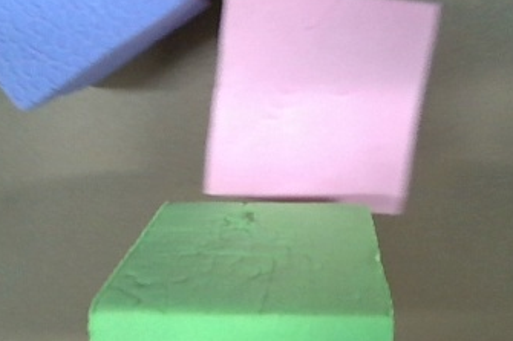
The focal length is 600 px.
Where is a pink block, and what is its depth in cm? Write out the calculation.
Pixel: (320, 68)
Edge pixels: (216, 85), (418, 110)
Size in pixels = √((418 − 216)² + (110 − 85)²) = 204 px
True size ≈ 5.9 cm
Depth = focal length × true size ÷ size in pixels = 600 × 5.9 ÷ 204 = 17.4 cm
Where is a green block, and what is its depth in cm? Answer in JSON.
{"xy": [242, 321], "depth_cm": 11.2}
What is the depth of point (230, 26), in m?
0.17
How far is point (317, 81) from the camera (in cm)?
17.0
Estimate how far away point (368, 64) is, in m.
0.17
